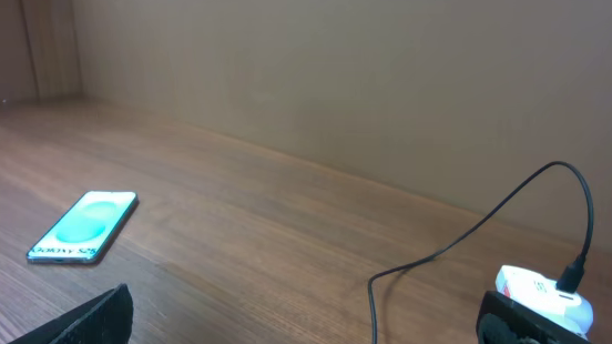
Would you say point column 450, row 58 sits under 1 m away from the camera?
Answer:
Yes.
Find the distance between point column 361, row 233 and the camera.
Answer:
Roughly 0.483 m.
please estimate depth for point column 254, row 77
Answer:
Roughly 0.702 m.
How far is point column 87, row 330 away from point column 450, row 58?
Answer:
Roughly 0.559 m.
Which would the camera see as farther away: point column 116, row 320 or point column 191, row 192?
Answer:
Point column 191, row 192.
